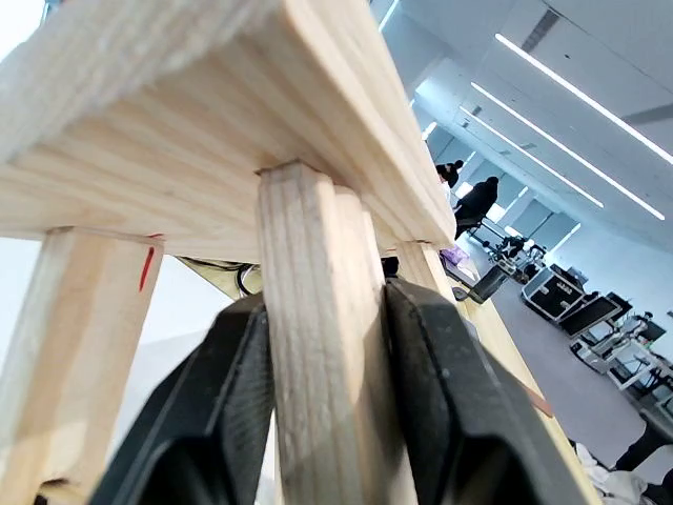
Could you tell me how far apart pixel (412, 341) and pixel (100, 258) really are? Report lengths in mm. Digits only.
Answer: 135
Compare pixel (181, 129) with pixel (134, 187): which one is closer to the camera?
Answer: pixel (181, 129)
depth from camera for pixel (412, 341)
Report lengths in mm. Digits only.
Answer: 67
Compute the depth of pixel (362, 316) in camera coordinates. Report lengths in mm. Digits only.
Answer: 75
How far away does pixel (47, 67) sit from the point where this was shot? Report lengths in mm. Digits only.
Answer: 78
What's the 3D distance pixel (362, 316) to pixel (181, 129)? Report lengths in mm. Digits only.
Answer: 55
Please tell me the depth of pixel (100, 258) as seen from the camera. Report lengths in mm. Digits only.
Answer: 134
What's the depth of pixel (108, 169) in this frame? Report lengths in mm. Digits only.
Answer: 79
